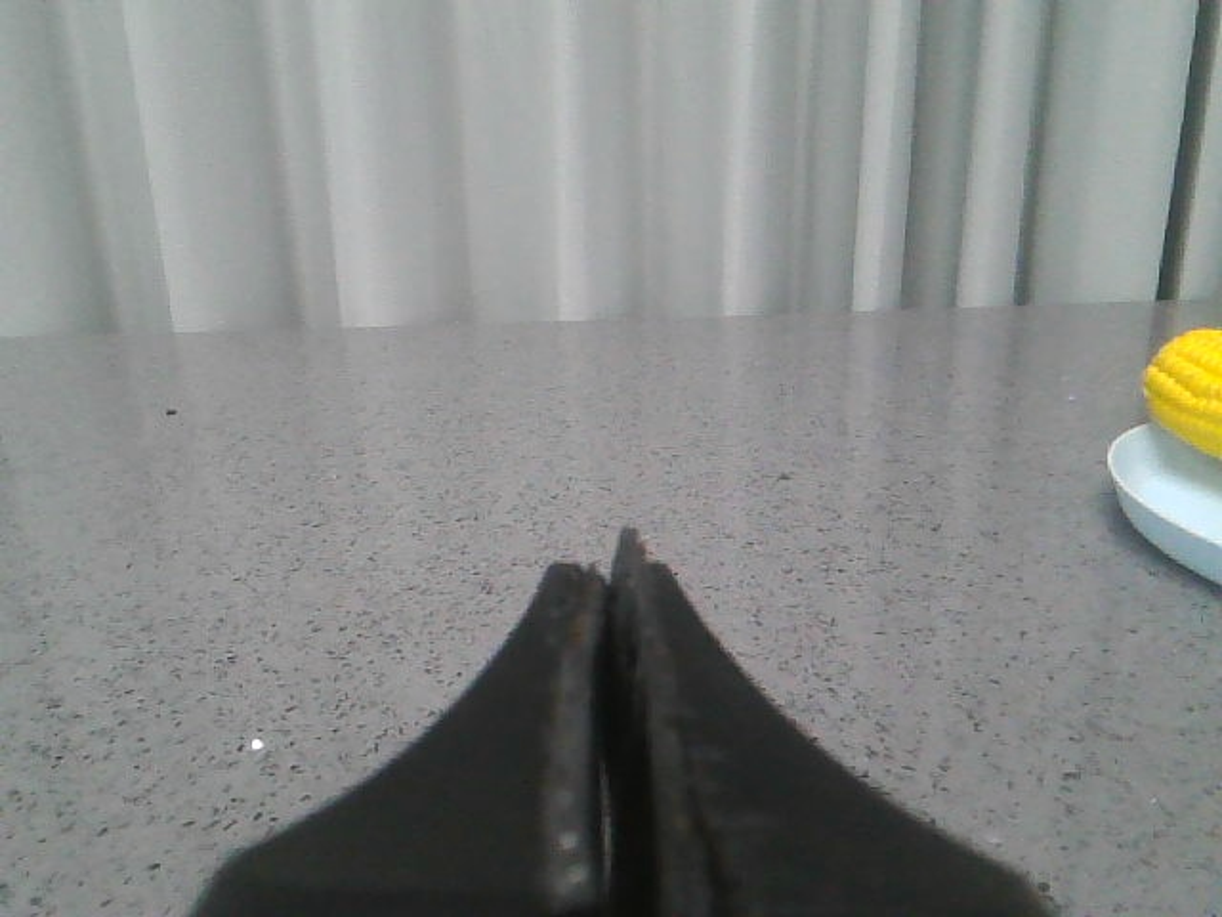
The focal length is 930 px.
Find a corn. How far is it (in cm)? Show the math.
Location: (1180, 381)
Opposite edges: (1182, 335), (1182, 438)
Span in the image = 438 - 335 = 103 px
Physical span ≈ 4.6 cm
Depth = focal length × physical span / span in the image = 930 × 4.6 / 103 = 41.5 cm
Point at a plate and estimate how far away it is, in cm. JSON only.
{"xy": [1169, 486], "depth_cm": 39.5}
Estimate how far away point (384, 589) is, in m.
0.345
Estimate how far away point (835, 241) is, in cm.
75.4
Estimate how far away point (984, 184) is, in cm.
73.9
